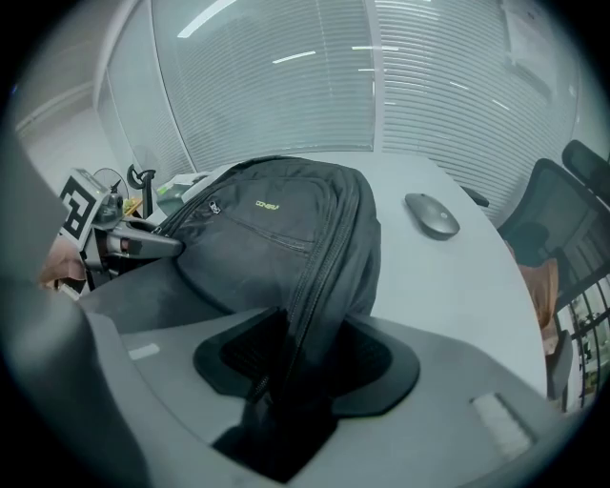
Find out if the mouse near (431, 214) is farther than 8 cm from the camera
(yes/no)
yes

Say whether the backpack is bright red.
No, it isn't.

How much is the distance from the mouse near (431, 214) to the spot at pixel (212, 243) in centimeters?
29.0

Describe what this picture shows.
A wide-angle view of an office desk with a black backpack and a computer mouse on it, with glass partitions and blinds behind and an office chair to the right.

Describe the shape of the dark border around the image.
Rounded, from a fisheye view

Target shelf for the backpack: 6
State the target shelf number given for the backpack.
The target shelf for the backpack is 6.

